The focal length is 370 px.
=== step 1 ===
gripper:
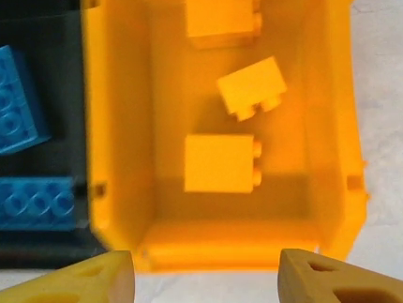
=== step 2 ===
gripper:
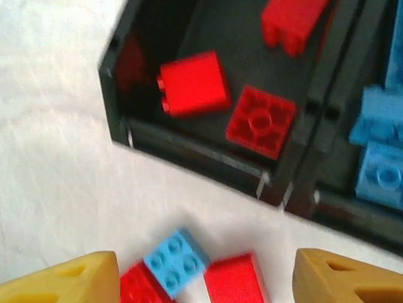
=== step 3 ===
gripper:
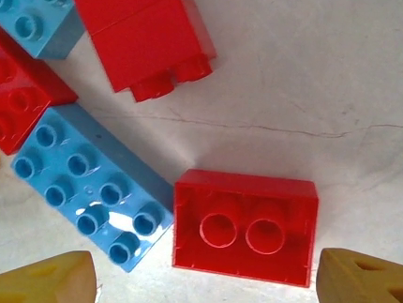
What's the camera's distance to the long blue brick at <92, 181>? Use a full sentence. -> The distance between the lens and the long blue brick at <92, 181> is 138 millimetres.
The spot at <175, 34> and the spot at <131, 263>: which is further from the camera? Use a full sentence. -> Of the spot at <175, 34> and the spot at <131, 263>, the camera is farther from the spot at <131, 263>.
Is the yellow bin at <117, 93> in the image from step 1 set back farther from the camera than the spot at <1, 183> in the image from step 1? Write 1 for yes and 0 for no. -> 0
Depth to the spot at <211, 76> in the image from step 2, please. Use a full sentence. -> The spot at <211, 76> in the image from step 2 is at a depth of 235 millimetres.
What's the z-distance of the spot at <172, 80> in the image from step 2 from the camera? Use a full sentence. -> The depth at the spot at <172, 80> in the image from step 2 is 240 millimetres.
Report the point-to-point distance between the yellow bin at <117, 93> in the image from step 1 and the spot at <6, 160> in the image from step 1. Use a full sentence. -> The Euclidean distance from the yellow bin at <117, 93> in the image from step 1 to the spot at <6, 160> in the image from step 1 measures 126 millimetres.
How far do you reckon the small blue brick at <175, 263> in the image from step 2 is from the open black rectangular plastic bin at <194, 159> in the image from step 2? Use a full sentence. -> A straight line from the small blue brick at <175, 263> in the image from step 2 to the open black rectangular plastic bin at <194, 159> in the image from step 2 would be 73 millimetres long.
